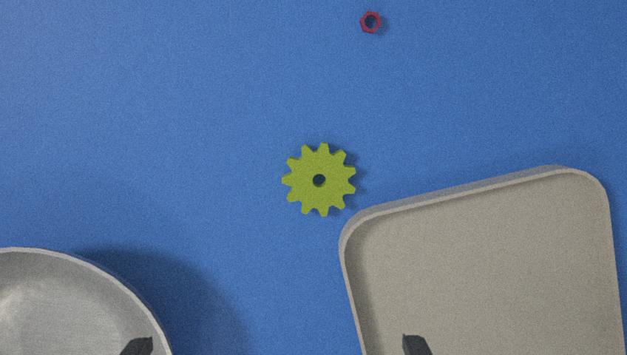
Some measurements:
Operator: Sideways distance, fingertips to the tray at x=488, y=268? A rough figure will do. Write numbers in words.
Robot: right fourteen centimetres
Operator: Compared with the jaws, is the surface at x=9, y=19 on the left or the right?
Robot: left
Operator: Distance the end effector must still advance to draw level with the nut? A rough figure will do. Write numbers in words.
Robot: nineteen centimetres
Operator: Camera frame question: should the TCP go up or down to point at the nut?
Robot: up
Operator: Along the gripper's forward direction, how far do the fingertips have left to the gear? A rough figure will do. Write numbers in words.
Robot: eighteen centimetres
Operator: What translation, sideways and vertical only, points the jaws at the surface at x=86, y=45? A rough figure will do. Write numbers in words.
Robot: left fourteen centimetres, up ten centimetres
